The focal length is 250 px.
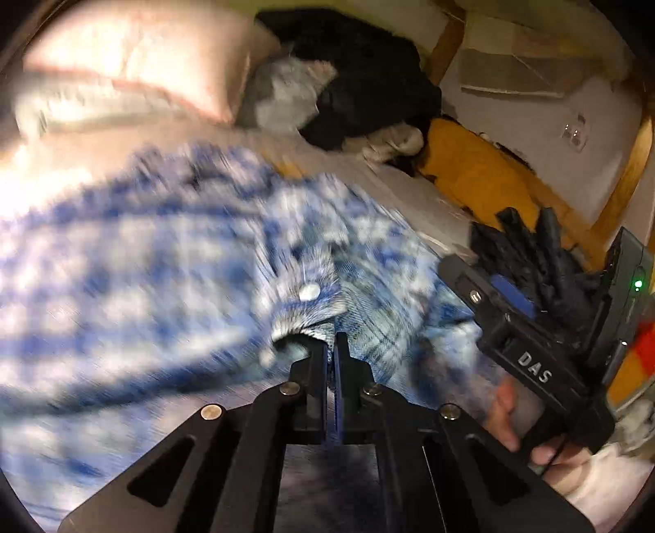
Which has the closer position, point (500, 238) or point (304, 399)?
point (304, 399)

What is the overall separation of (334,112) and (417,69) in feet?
1.362

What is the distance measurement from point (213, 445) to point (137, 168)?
0.304 meters

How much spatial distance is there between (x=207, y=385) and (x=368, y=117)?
2.019 ft

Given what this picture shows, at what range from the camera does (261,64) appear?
0.488m

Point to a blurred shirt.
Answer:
(143,254)

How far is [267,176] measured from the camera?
11.64 inches

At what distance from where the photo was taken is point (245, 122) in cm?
46.8

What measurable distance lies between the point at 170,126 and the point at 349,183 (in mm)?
380

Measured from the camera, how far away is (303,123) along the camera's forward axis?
21.10 inches

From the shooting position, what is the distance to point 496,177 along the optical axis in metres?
0.582

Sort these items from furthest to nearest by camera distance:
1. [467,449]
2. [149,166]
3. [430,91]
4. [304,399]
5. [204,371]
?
[430,91]
[149,166]
[204,371]
[304,399]
[467,449]

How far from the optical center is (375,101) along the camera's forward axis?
0.507 meters

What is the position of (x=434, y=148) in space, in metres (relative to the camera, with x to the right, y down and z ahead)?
(0.400, -0.454, 0.761)

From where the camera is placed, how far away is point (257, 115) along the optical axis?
0.485 meters

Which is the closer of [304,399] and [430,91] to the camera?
[304,399]

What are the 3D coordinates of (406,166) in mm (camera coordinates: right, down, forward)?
(254, -333, 693)

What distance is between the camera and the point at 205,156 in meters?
0.286
